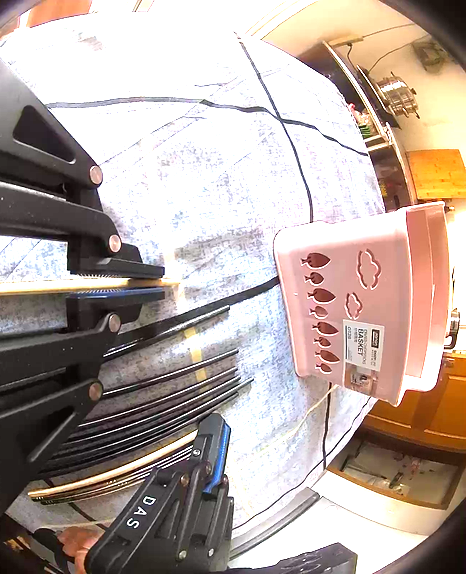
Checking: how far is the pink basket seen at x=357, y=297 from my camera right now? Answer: 5.0in.
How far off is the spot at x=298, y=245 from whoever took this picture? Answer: 6.3in.
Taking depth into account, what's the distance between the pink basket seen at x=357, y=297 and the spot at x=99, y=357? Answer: 6.0in.
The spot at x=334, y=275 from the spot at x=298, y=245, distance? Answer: 1.5in.
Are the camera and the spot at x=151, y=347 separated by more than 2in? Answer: Yes.
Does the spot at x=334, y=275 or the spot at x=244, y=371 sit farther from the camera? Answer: The spot at x=244, y=371.
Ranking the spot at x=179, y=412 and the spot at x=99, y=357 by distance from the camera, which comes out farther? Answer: The spot at x=179, y=412.
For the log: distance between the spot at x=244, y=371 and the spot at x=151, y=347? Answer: 3.1in.
